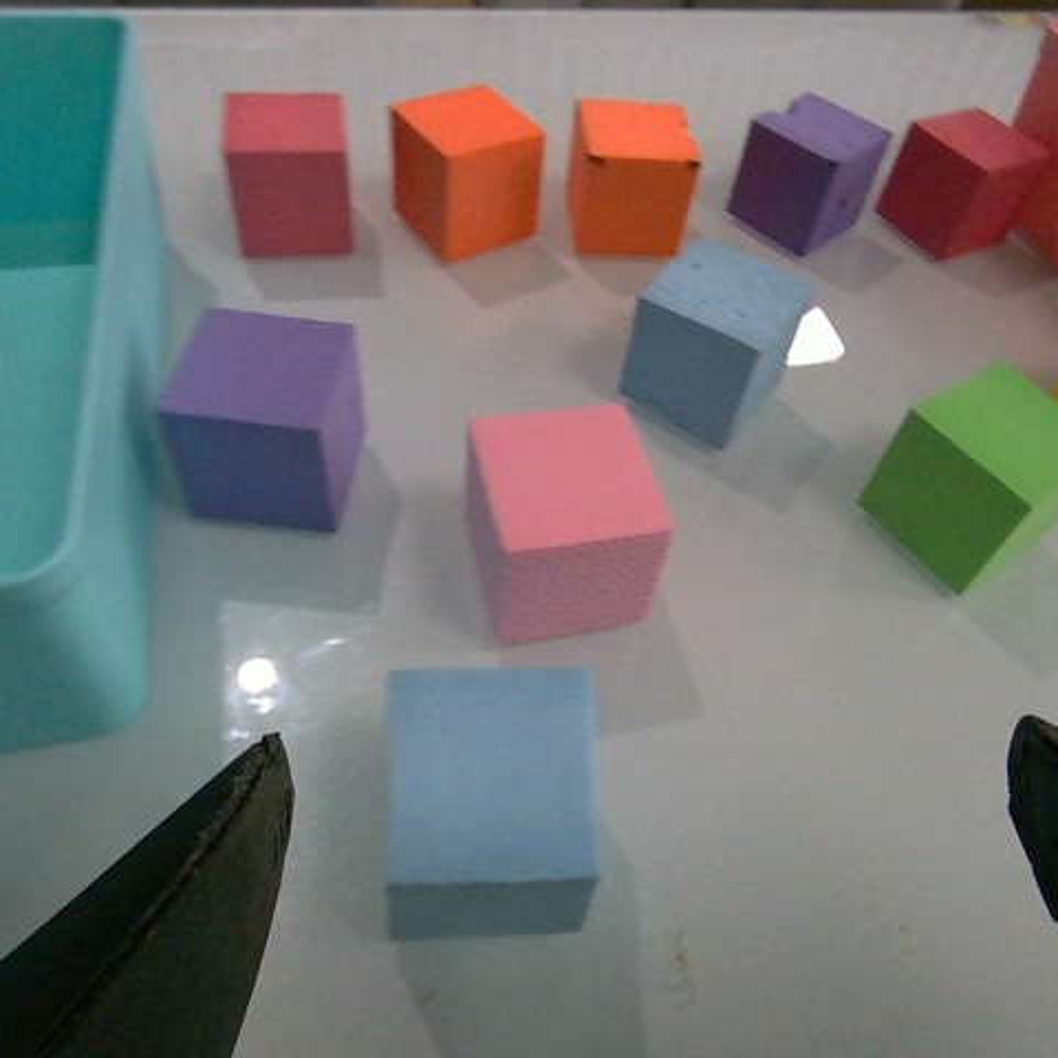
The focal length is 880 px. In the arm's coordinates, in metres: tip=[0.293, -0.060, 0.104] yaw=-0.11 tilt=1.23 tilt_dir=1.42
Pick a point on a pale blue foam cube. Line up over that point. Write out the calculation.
Pale blue foam cube: pixel (719, 314)
Where the gripper would land: (485, 1054)
Offset right in the image ~ 0.078 m
Offset up in the image ~ 0.264 m
Image right, in the arm's axes = (cos(yaw), sin(yaw)) = (cos(-0.11), sin(-0.11)) = (0.994, -0.110)
Image up, in the arm's axes = (-sin(yaw), cos(yaw)) = (0.110, 0.994)
Move = offset right * image right + offset up * image up = 0.078 * (0.994, -0.110) + 0.264 * (0.110, 0.994) = (0.107, 0.254) m
New position = tip + move = (0.293, -0.060) + (0.107, 0.254) = (0.400, 0.194) m
Length of the move = sqrt(0.107**2 + 0.254**2) = 0.276 m
Lined up before moving (within 0.02 m)? 0.276 >= 0.02, so no
